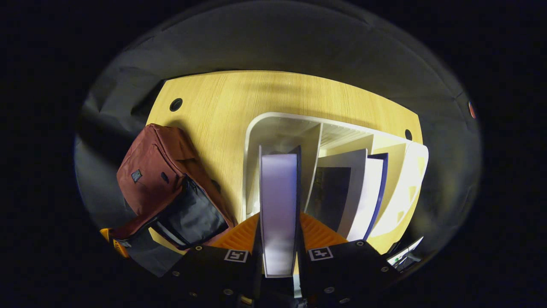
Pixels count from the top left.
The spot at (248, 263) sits 6 cm from the camera.
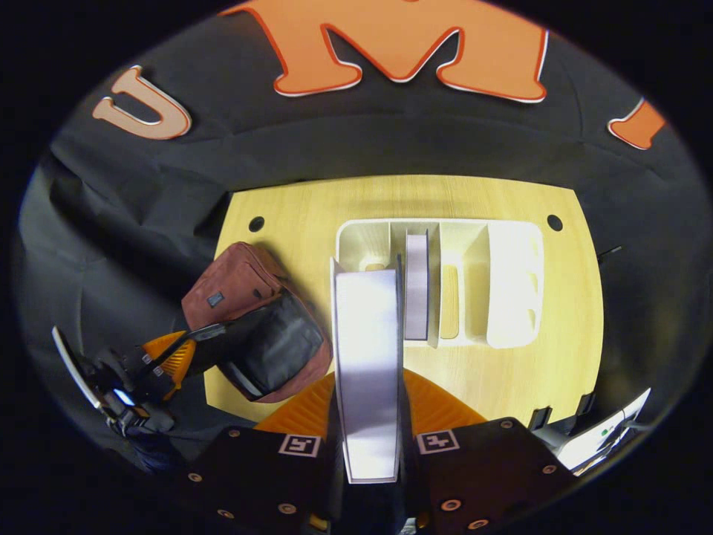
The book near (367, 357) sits 12 cm from the camera.
